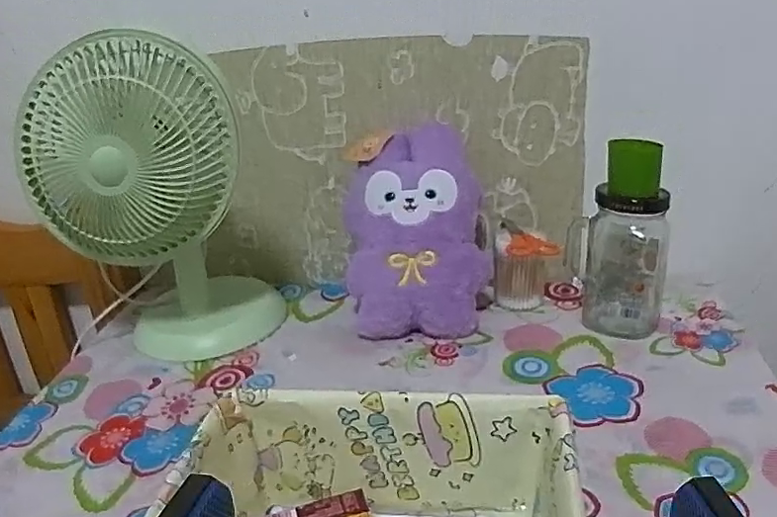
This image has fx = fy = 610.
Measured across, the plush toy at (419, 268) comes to 12.5 centimeters.
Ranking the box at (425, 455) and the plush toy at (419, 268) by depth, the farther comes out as the plush toy.
